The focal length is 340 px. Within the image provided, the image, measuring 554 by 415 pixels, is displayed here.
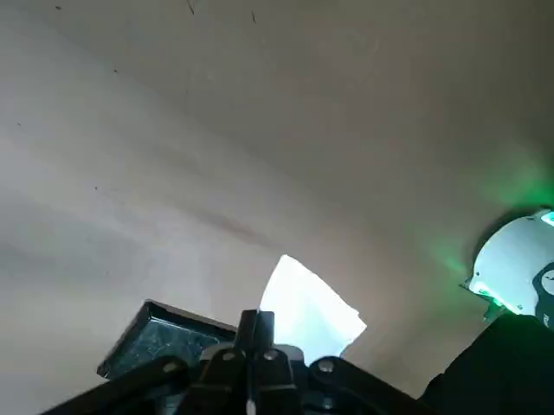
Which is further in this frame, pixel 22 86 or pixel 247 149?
pixel 247 149

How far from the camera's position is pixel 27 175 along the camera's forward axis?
0.309 metres

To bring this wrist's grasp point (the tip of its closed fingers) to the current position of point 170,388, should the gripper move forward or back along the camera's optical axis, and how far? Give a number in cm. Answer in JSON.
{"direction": "back", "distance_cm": 5.9}

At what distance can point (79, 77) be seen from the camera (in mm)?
285

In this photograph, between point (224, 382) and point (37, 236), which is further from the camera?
point (37, 236)

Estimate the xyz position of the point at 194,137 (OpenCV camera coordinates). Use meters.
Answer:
(-0.085, -0.072, 0.340)

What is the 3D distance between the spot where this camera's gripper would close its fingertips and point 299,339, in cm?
2.3

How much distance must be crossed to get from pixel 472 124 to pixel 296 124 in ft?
0.819

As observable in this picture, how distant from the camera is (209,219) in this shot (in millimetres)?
389

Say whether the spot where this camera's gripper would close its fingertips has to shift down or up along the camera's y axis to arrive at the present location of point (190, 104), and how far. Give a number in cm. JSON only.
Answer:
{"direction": "up", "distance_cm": 15.6}

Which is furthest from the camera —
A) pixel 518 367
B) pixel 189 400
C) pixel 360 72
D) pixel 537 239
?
pixel 518 367

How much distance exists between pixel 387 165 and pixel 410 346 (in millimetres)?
420

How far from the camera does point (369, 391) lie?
90 mm

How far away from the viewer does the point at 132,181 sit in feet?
1.120

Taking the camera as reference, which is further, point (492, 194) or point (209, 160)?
point (492, 194)

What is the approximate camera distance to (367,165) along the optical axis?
42.1cm

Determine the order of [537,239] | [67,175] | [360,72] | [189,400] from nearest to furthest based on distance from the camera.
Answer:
[189,400] < [67,175] < [360,72] < [537,239]

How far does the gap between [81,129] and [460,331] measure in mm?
755

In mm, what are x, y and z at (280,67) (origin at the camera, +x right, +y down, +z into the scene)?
(2, -141, 332)

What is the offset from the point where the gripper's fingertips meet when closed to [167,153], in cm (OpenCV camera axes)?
(-10.4, -11.1, 18.3)

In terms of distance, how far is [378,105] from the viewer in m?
0.385

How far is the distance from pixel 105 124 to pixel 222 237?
17.6cm

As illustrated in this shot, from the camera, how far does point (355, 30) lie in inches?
13.27

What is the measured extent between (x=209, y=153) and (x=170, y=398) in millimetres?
284

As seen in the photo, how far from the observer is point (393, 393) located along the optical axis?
0.090 m

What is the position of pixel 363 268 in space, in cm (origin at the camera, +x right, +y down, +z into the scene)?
(13.0, 9.1, 51.0)

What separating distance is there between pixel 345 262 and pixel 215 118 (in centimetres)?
28.1
